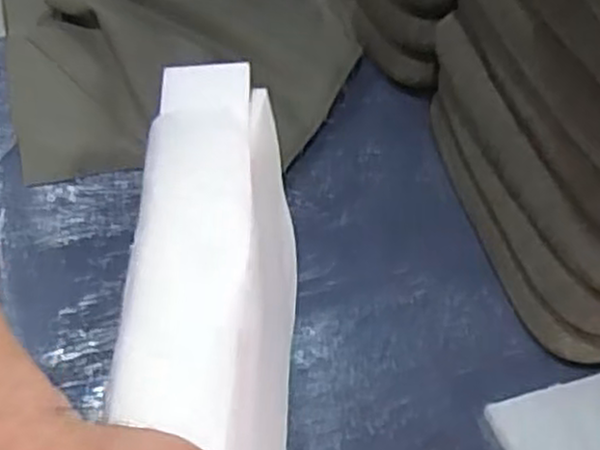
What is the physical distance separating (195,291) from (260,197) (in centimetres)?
12.2

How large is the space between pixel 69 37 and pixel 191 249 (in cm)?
85.6

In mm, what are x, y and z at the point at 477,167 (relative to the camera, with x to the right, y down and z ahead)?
(220, -73, 949)

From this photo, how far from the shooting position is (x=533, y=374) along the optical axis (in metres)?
0.862

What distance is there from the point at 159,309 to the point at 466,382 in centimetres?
56.7

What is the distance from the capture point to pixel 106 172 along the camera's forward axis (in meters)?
0.986

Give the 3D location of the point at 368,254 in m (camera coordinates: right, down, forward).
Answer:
(0.085, 0.038, 0.959)

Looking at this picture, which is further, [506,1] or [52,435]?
[506,1]

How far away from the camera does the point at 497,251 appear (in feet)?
3.085

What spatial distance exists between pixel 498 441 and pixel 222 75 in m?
0.540

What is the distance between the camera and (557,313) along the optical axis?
84.6cm

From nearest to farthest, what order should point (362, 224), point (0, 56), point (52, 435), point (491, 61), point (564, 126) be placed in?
point (52, 435), point (564, 126), point (491, 61), point (362, 224), point (0, 56)

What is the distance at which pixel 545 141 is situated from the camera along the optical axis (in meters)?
0.823

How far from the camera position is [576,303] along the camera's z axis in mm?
818

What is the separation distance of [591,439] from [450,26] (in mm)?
528

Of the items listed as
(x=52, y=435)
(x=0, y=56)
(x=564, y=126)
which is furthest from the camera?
(x=0, y=56)

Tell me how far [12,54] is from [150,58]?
0.709 ft

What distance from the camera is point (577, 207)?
31.42 inches

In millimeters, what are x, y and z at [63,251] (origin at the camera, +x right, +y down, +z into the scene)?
(-292, 32, 914)

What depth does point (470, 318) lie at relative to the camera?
91.5 centimetres

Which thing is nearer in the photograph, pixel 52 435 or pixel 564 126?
pixel 52 435

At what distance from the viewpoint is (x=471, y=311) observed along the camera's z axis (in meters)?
0.919

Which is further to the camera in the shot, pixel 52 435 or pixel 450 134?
pixel 450 134
